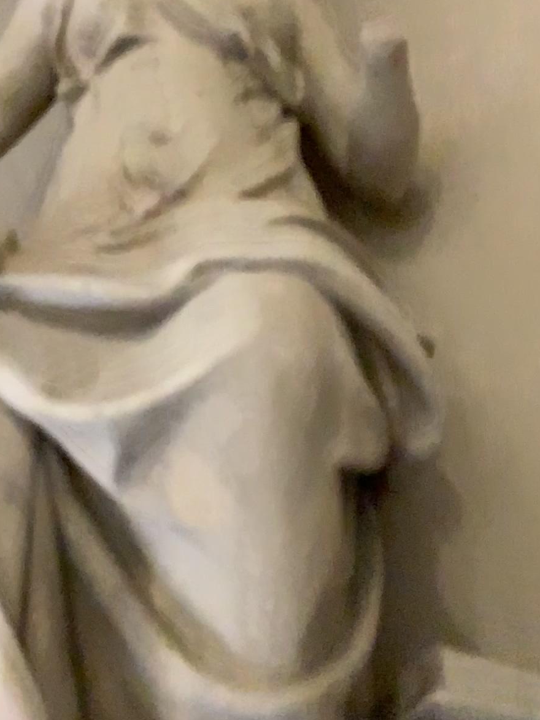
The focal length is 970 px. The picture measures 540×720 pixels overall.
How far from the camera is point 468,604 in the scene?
238 centimetres

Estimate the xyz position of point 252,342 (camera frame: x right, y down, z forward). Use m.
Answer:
(-0.02, -0.02, 1.35)

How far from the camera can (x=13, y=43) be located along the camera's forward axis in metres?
2.45

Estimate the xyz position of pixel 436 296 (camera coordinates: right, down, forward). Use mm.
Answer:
(449, -173, 2640)

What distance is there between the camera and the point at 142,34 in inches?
90.6

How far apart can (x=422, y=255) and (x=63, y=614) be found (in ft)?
5.07

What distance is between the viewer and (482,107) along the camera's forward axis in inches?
107

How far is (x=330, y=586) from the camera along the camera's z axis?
4.98ft

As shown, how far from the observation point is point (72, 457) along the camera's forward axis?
56.1 inches

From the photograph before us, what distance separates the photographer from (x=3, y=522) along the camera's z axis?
56.9 inches

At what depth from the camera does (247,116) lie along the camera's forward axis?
2271mm

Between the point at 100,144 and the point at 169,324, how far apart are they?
879mm

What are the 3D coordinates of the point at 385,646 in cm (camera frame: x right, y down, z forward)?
(26, 64, 220)

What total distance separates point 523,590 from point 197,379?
131 cm

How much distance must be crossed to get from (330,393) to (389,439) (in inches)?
9.6

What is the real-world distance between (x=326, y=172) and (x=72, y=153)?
2.51 feet

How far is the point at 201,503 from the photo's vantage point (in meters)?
1.38
